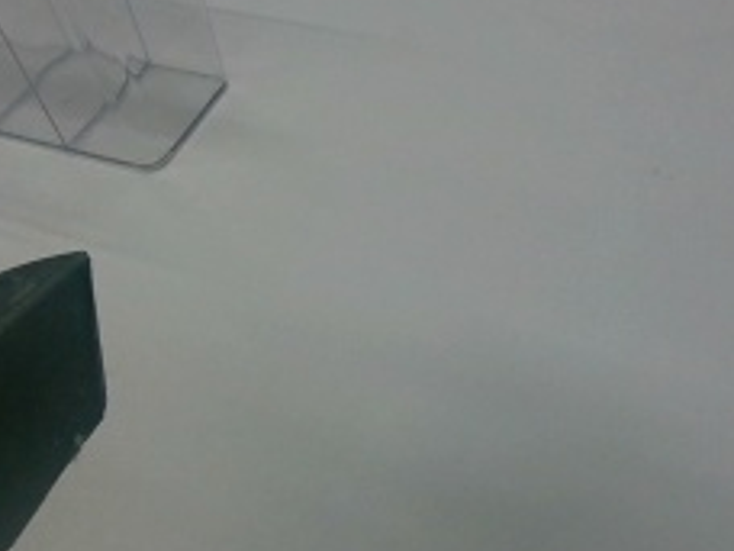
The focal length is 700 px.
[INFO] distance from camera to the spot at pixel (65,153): 0.28 meters
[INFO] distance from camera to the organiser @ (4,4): 0.21 meters
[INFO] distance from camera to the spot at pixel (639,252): 0.22 meters
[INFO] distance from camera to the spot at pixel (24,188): 0.27 meters
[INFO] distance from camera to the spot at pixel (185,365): 0.21 meters
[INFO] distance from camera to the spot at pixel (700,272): 0.22 meters
